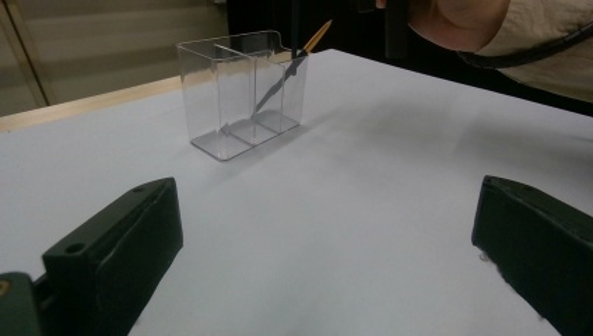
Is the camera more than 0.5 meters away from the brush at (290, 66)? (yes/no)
No
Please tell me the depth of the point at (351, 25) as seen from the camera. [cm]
121 centimeters
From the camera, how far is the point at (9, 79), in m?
1.10 meters
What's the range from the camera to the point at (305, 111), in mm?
418 millimeters
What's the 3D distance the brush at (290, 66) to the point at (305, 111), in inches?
4 inches
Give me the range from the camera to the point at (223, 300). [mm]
183 millimeters
